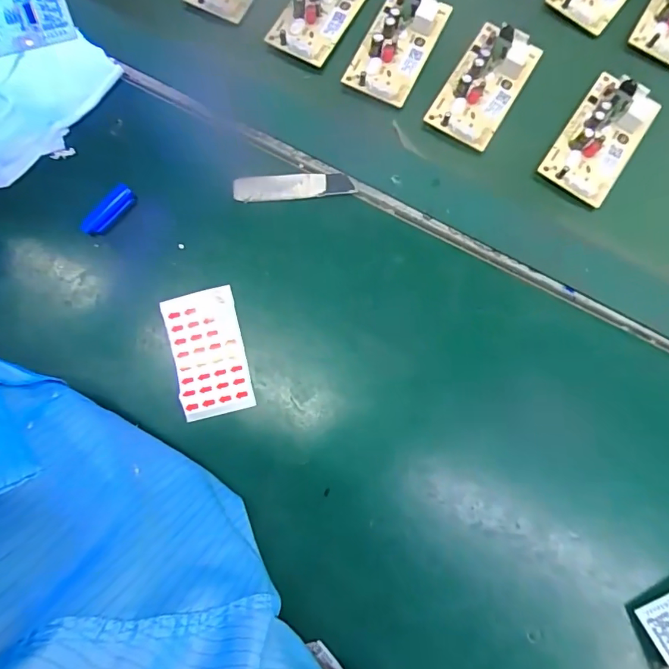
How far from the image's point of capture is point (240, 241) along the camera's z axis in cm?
35.4

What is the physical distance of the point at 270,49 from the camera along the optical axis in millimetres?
387

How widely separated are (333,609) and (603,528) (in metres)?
0.192

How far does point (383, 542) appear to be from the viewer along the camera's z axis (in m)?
0.317

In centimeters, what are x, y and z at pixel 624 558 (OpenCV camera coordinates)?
(19.4, 15.0, 30.6)

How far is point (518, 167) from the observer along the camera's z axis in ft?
1.194

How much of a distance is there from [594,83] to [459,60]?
0.373ft

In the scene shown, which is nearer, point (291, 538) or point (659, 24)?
point (291, 538)

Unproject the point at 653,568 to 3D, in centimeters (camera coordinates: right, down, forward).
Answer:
(21.1, 15.4, 30.1)

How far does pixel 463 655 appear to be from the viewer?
29.9 cm

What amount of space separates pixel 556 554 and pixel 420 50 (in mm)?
403

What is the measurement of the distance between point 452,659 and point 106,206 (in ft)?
1.320

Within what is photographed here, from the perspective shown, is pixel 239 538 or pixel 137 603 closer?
pixel 137 603

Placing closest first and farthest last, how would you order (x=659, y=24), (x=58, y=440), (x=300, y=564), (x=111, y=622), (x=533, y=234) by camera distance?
(x=111, y=622), (x=58, y=440), (x=300, y=564), (x=533, y=234), (x=659, y=24)

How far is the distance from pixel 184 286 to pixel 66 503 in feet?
0.603

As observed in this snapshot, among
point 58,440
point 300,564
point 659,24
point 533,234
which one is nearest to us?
point 58,440

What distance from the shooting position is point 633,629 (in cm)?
29.4

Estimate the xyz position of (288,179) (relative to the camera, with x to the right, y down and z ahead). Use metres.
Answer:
(-0.036, -0.121, 0.357)

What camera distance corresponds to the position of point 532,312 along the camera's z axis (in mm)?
340

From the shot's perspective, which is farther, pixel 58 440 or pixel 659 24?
pixel 659 24

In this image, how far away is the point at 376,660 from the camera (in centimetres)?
29.6

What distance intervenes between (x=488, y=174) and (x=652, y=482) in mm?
254

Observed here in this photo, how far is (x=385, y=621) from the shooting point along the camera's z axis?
30.4 centimetres
